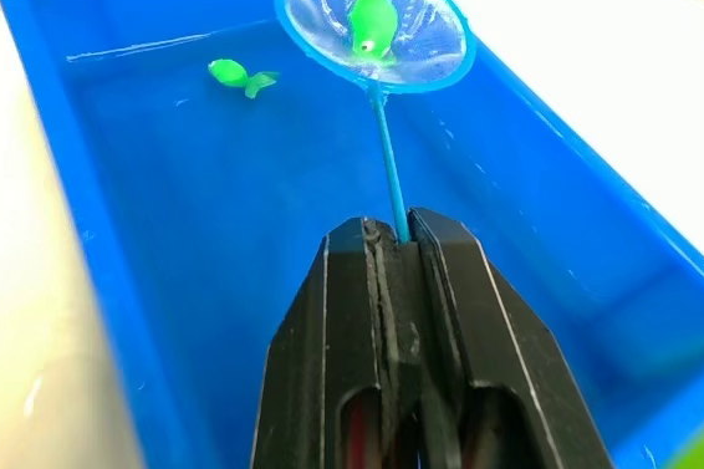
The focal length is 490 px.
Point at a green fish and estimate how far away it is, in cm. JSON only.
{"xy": [225, 71], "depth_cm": 25.2}
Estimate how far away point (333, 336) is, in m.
0.060
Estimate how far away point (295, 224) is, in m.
0.213
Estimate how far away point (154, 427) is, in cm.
11.0
